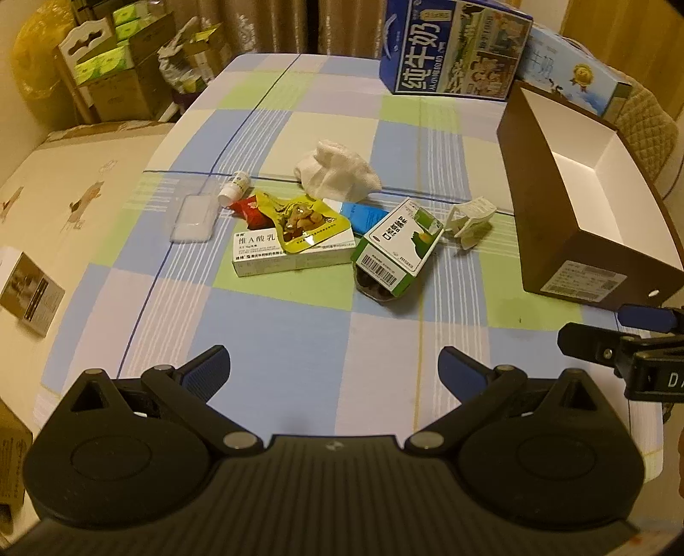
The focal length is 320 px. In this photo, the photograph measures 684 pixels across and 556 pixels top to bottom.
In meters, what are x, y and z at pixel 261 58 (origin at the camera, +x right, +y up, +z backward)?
(-0.175, 0.510, -0.626)

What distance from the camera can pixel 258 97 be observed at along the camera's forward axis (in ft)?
1.72

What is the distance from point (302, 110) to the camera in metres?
0.50

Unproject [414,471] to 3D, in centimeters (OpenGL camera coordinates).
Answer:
(1.5, -3.8, -5.1)

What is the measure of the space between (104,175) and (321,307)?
973 mm

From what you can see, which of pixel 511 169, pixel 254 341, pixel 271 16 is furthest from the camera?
pixel 271 16

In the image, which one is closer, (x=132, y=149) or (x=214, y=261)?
(x=214, y=261)

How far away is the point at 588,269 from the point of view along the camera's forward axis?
0.27 metres

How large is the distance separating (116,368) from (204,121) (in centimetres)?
42.6

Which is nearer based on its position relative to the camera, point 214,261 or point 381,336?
point 381,336

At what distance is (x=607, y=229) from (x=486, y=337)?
1.150 ft

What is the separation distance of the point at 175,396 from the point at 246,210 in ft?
0.98

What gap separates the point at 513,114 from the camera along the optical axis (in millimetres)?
411

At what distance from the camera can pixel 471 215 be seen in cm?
31.8

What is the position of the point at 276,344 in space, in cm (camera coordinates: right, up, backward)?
(-5.5, -6.8, -29.2)

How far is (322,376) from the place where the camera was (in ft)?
0.91

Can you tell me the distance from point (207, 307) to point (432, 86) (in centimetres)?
56.1

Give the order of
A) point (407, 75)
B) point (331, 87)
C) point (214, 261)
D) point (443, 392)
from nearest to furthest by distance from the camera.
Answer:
1. point (443, 392)
2. point (214, 261)
3. point (407, 75)
4. point (331, 87)

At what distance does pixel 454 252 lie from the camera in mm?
357

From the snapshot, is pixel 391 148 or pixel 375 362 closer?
pixel 375 362

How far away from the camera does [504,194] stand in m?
0.41

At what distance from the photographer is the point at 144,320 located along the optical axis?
0.30 meters

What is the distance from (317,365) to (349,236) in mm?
135
